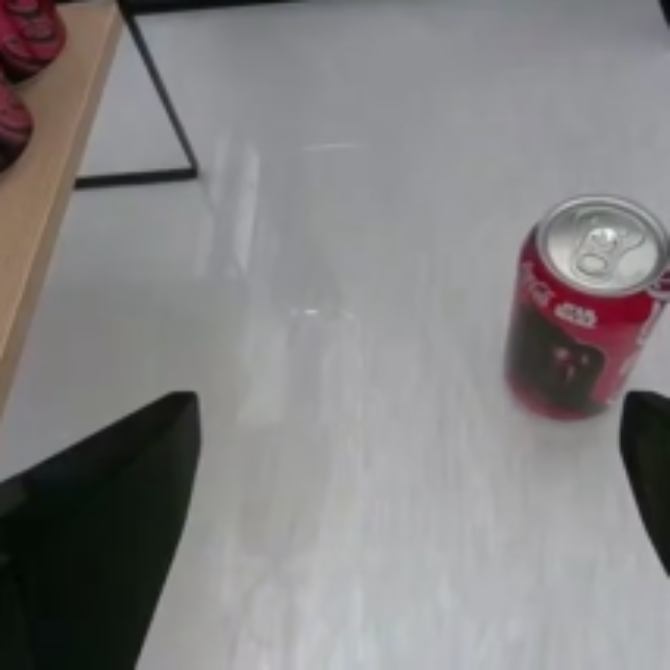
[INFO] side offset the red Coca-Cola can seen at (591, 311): 91 mm right.
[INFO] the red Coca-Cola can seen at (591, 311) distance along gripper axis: 161 mm.
